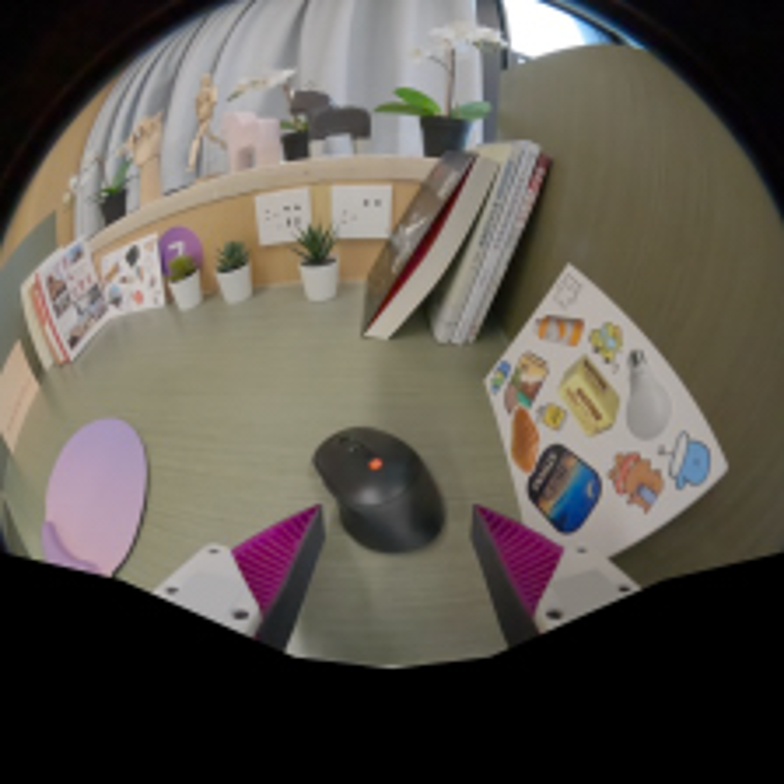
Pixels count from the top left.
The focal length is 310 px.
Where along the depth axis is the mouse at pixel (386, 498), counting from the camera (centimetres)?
18.3 cm
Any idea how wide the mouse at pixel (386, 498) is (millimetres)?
62 mm
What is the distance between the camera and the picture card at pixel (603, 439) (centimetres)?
15.8 cm
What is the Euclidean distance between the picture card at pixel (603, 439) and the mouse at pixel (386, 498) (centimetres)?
14.4 cm
